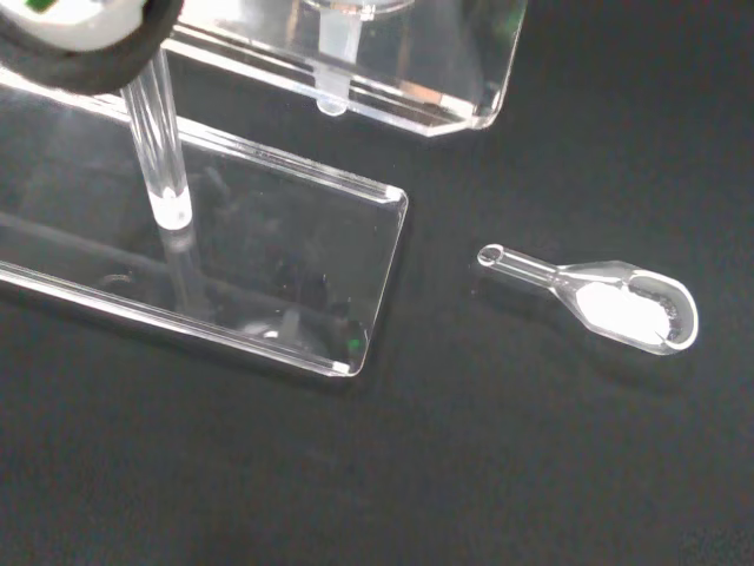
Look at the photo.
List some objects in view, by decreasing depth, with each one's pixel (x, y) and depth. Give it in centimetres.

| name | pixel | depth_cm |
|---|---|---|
| clear glass scoop | [649, 311] | 34.4 |
| clear acrylic stand | [229, 241] | 32.6 |
| translucent plastic tube | [149, 99] | 23.3 |
| clear acrylic stand | [425, 67] | 15.4 |

